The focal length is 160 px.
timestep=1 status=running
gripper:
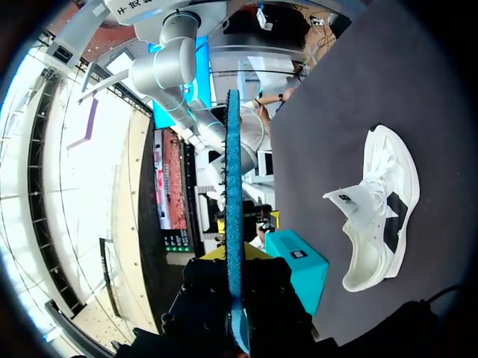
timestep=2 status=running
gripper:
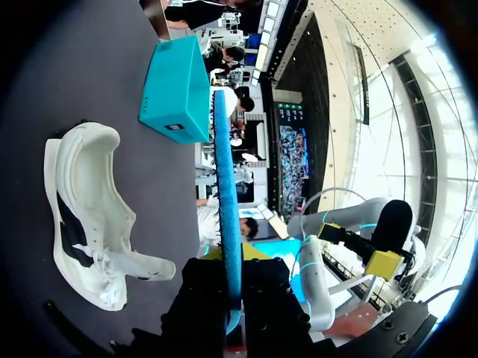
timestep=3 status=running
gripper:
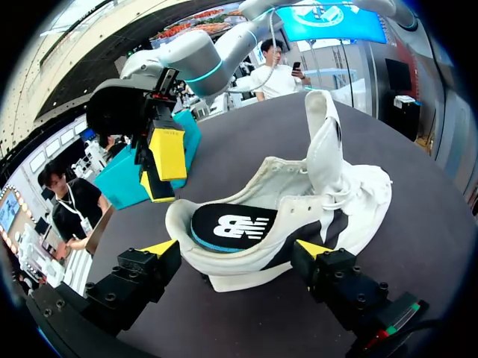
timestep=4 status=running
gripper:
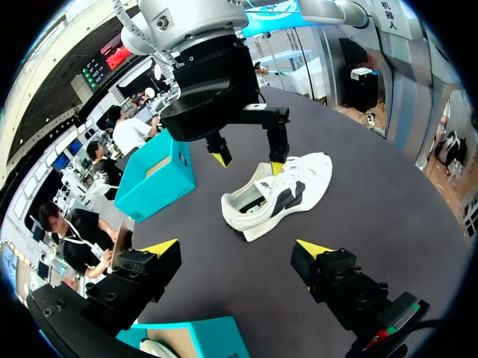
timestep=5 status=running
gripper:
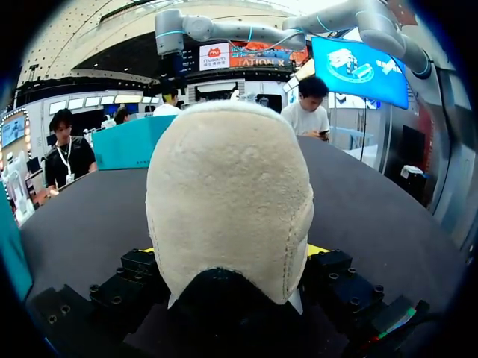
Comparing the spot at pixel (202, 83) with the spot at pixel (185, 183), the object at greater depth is the spot at pixel (202, 83).
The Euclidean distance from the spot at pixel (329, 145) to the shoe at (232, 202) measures 0.78m.
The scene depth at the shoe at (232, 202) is 0.05m.
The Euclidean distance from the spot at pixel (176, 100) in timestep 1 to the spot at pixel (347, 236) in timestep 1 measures 0.70m.
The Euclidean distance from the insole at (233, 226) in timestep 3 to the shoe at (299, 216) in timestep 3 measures 0.06m.
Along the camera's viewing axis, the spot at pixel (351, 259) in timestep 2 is 3.59m out.
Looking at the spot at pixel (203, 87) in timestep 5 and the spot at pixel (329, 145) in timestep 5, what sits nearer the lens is the spot at pixel (329, 145) in timestep 5.
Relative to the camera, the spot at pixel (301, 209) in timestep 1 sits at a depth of 0.63m.
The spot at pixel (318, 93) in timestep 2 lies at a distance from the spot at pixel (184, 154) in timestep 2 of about 6.63m.
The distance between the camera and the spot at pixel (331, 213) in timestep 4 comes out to 0.31m.
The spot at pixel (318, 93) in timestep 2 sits 5.10m from the camera.
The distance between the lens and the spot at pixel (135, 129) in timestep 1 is 4.99m.
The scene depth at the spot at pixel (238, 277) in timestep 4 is 0.30m.
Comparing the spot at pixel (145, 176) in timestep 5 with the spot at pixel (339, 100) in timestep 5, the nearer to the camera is the spot at pixel (145, 176) in timestep 5.
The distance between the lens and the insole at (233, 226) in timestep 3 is 0.14m.
